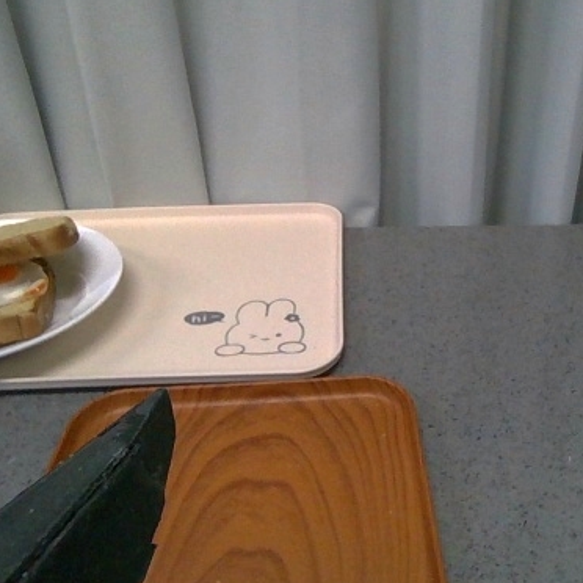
How far are the pincers' tips from the orange tray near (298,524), in centimetres? Roughly is fine. Don't use digits. Twenty-seven centimetres
